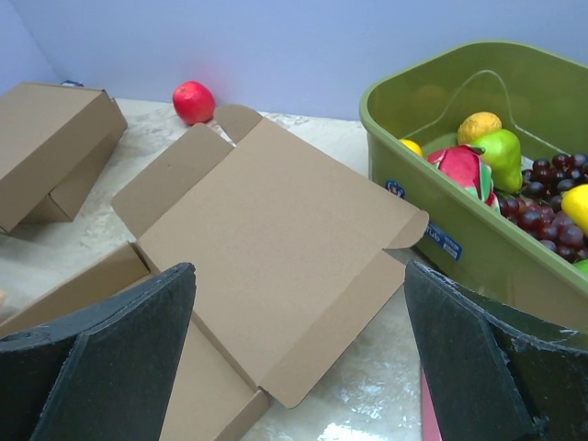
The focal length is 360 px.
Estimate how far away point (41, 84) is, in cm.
61.7
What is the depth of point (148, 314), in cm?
10.3
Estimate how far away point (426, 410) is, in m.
0.35
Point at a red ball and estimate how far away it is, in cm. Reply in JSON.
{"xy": [194, 100], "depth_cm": 66.6}
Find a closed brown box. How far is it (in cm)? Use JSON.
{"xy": [45, 138], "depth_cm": 51.0}
